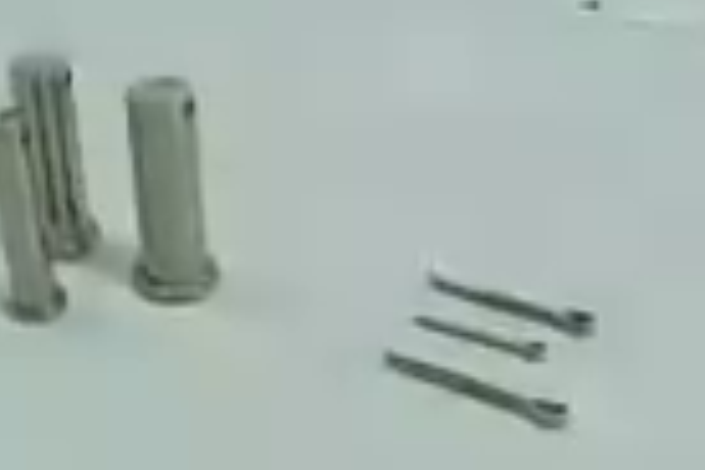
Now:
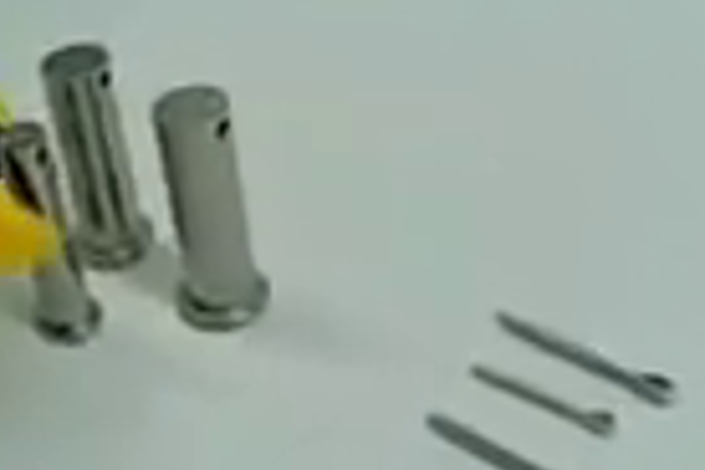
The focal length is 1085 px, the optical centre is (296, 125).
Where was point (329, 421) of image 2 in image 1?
[297, 365]
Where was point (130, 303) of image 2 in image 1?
[91, 286]
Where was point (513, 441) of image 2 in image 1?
[465, 368]
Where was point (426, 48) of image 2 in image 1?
[317, 79]
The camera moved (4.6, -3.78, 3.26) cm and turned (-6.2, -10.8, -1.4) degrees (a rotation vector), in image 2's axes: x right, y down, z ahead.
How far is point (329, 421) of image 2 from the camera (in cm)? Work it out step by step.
Match in image 1: (297, 365)
Lens distortion: too large to triangulate
Estimated depth ≈ 25.8 cm
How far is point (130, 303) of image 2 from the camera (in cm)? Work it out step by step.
Match in image 1: (91, 286)
Lens distortion: small
With the camera's turn undone = (91, 286) rotated by (6.2, 10.8, 1.4) degrees = (297, 163)
Parallax in x = 297 - 130 = 167 px
Pixels from centre = 297 - 296 = 1 px
Depth = (focal length · move right - pixels from centre · move ahead) / parallax = (1085 · 4.6 - 1 · 3.26) / 167 = (4991 - 3.26) / 167 = 4987.74 / 167 = 29.9 cm
